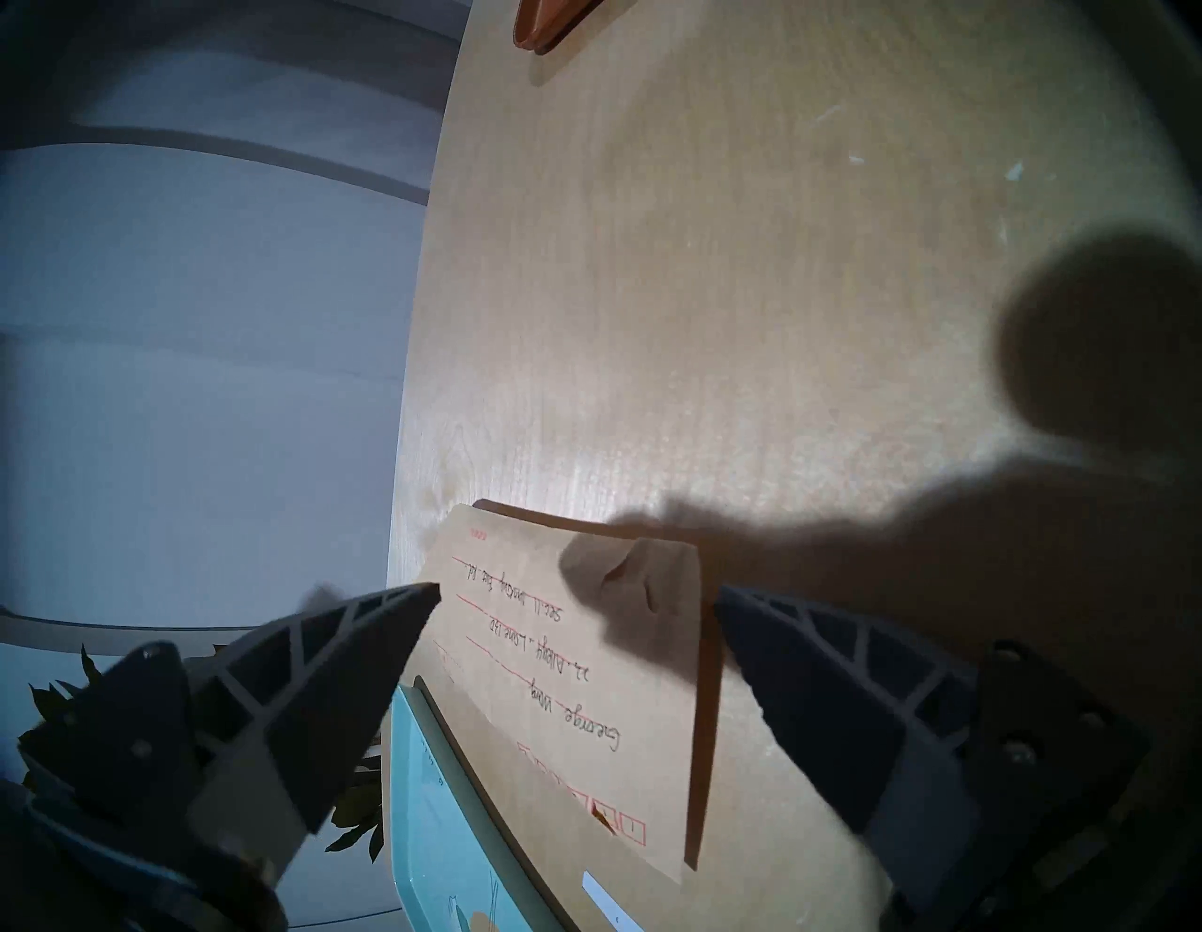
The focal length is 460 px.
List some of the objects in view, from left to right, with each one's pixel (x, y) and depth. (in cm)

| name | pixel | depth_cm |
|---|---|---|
| green leafy plant | [358, 810] | 91.6 |
| light blue tray | [450, 863] | 26.2 |

